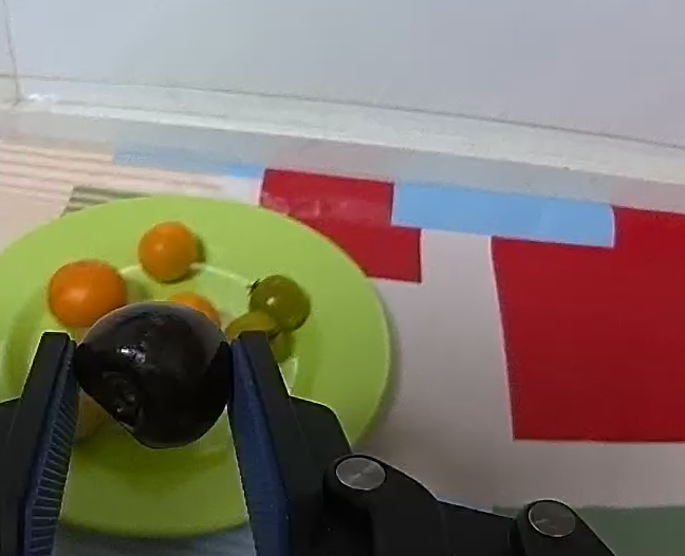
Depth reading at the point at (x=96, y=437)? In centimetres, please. 26.9 centimetres.
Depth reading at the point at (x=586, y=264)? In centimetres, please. 40.2 centimetres.
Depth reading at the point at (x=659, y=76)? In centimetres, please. 38.5 centimetres.
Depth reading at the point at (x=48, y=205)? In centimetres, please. 39.6 centimetres.
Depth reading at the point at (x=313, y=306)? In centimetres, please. 34.0 centimetres.
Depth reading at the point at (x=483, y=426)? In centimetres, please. 31.0 centimetres.
